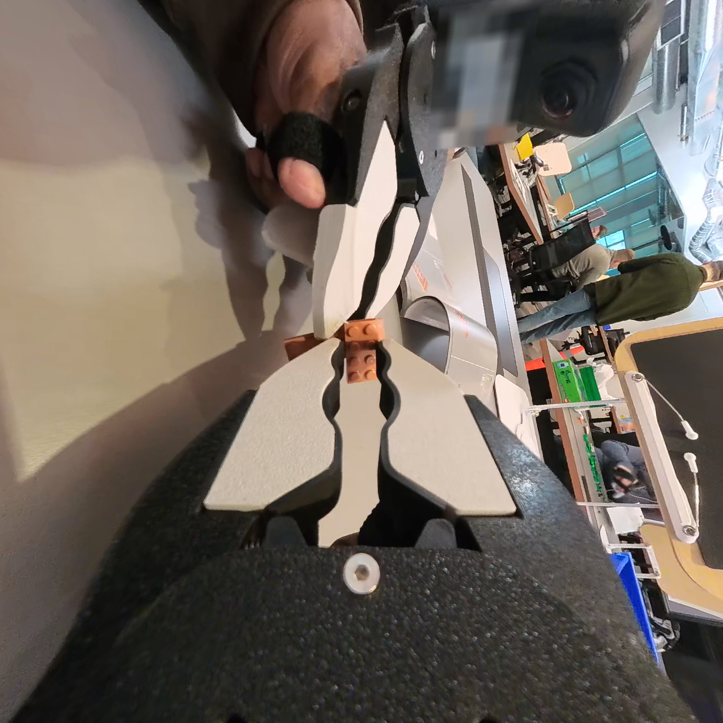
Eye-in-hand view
camera range to point 232,295	0.174 m
direct distance point 701,366–point 232,295	0.583 m
point 106,71 range from camera	0.152 m
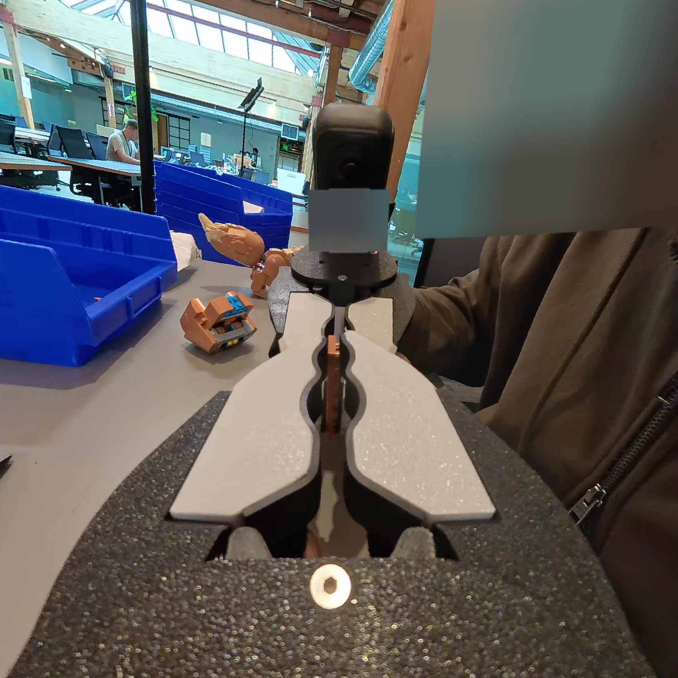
camera range to point 296,277	0.222 m
direct distance point 86,637–point 403,268	5.235 m
point 403,268 range from camera	5.070 m
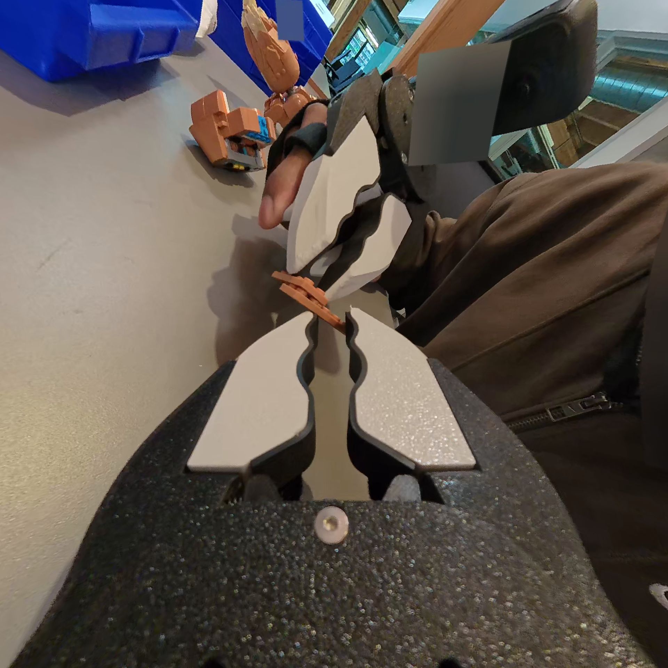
camera range to point 148,210	0.185 m
direct distance point 28,114–point 6,298	0.128 m
point 156,19 range from camera	0.222 m
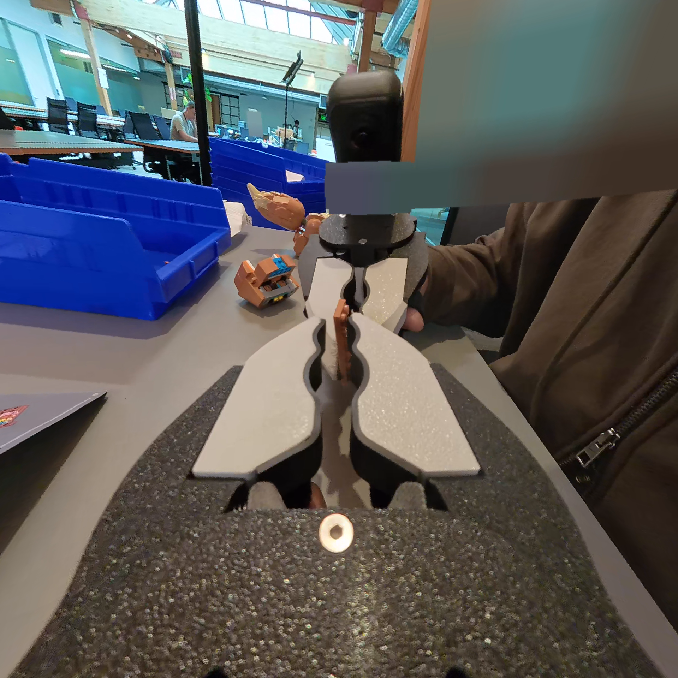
camera range to point 653,491	0.160 m
direct distance point 259,253–point 303,368	0.464 m
point 112,461 range from camera	0.170 m
